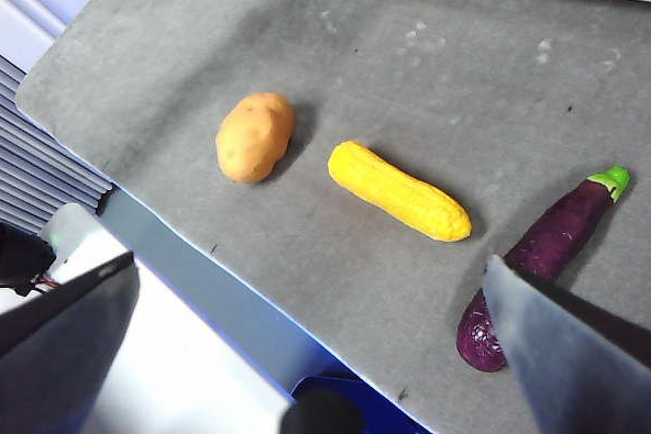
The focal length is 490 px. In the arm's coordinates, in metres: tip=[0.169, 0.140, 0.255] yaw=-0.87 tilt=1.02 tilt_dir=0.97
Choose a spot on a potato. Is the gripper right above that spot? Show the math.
Potato: at (255, 136)
Where the gripper would land: (454, 406)
Offset right in the image: about -0.135 m
Offset up in the image: about 0.218 m
Image right, in the arm's axes = (cos(yaw), sin(yaw)) = (cos(-0.87), sin(-0.87)) = (0.645, -0.764)
Image up, in the arm's axes = (-sin(yaw), cos(yaw)) = (0.764, 0.645)
Move = offset right * image right + offset up * image up = -0.135 * (0.645, -0.764) + 0.218 * (0.764, 0.645) = (0.079, 0.244) m
Target = tip + move = (0.169, 0.140) + (0.079, 0.244) = (0.248, 0.384) m
Length of the move = sqrt(0.079^2 + 0.244^2) = 0.256 m
Lined up (within 0.02 m)? 0.256 >= 0.02, so no
